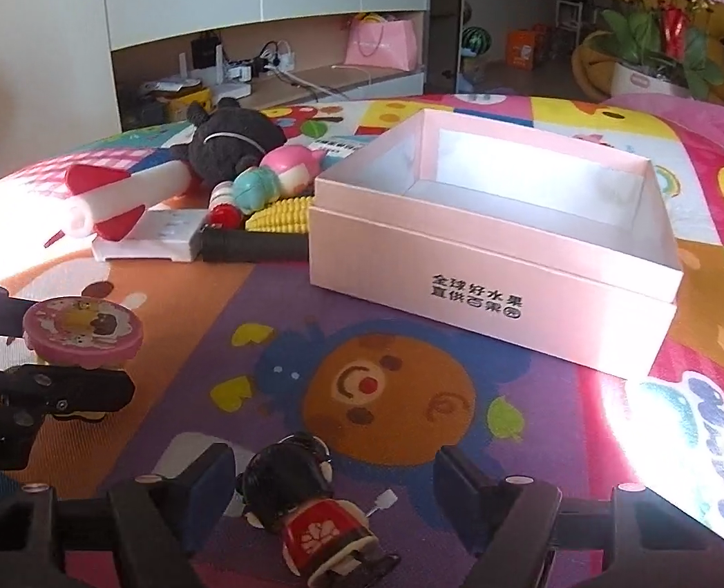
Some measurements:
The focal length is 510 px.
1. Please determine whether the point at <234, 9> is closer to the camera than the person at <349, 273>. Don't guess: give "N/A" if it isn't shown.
N/A
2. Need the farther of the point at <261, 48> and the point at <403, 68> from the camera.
The point at <403, 68> is farther.
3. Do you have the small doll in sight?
yes
